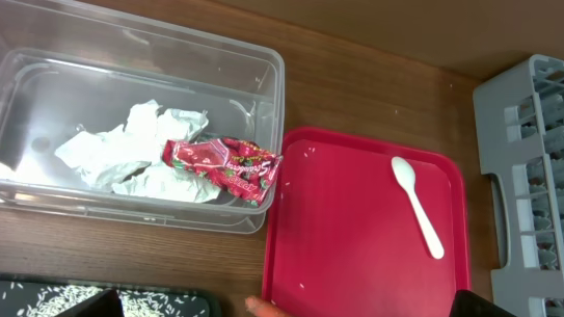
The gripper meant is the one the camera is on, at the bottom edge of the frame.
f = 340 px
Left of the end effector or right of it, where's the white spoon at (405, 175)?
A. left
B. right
B. right
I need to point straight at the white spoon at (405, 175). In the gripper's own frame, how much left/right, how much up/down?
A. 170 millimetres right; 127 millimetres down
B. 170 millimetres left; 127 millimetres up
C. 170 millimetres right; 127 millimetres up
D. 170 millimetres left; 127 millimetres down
A. 170 millimetres right; 127 millimetres down
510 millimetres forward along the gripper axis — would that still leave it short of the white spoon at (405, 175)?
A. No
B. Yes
A. No
